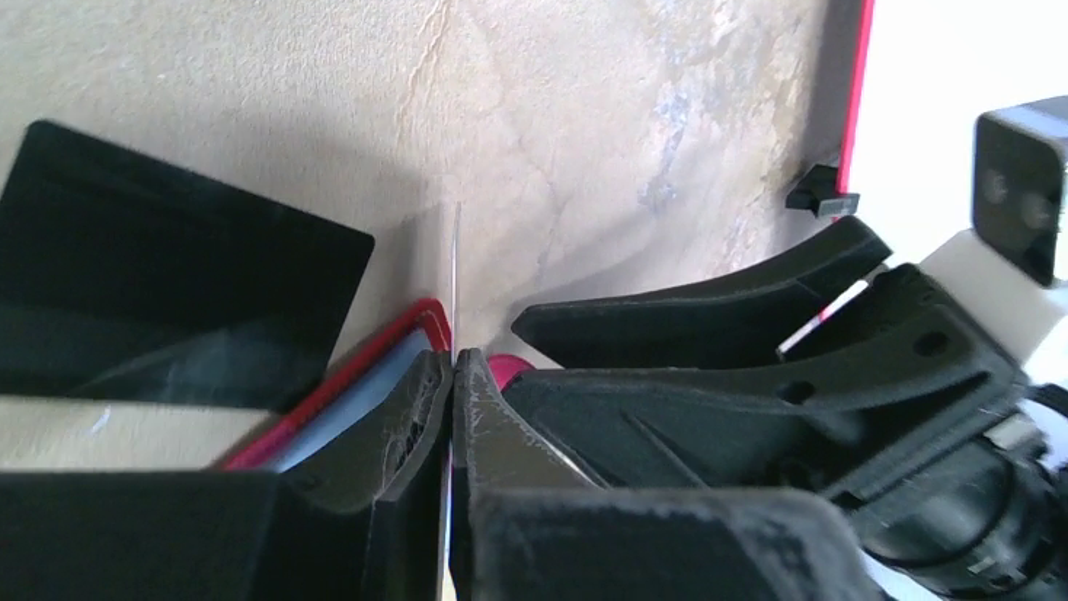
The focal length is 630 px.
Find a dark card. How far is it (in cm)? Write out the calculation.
Position in the image: (157, 291)
Opposite edges: (119, 399), (199, 174)
Span in the image = √((199 − 119)² + (399 − 174)²) = 239 px
Actual span ≈ 5.2 cm
Depth = focal length × actual span / span in the image = 630 × 5.2 / 239 = 13.7 cm
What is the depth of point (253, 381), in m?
0.160
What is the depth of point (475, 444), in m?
0.087
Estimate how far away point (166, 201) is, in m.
0.131
